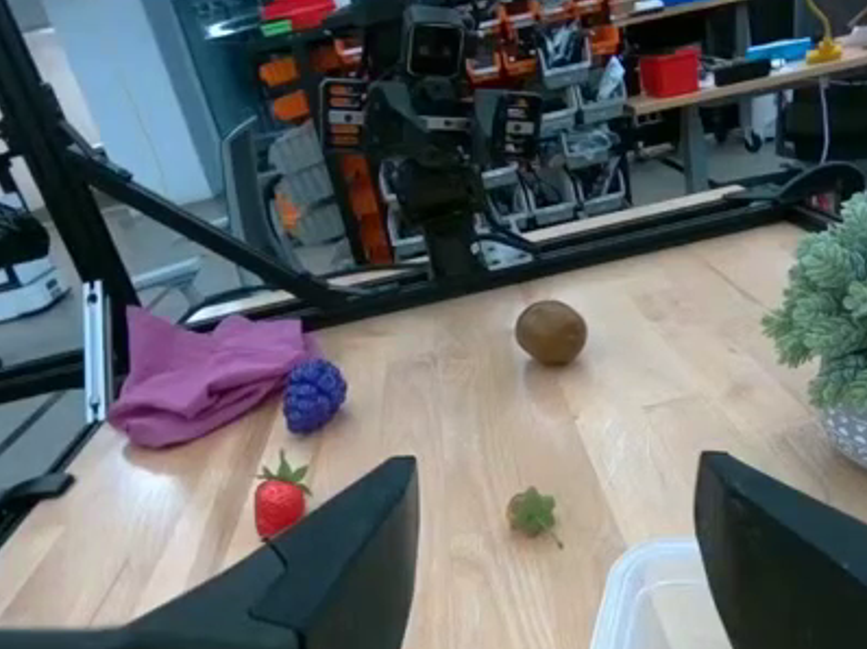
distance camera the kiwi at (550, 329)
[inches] 21.8 inches
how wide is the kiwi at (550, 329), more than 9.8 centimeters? no
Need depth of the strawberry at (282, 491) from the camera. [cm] 44.3 centimeters
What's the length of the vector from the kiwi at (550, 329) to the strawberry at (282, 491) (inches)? 9.2 inches
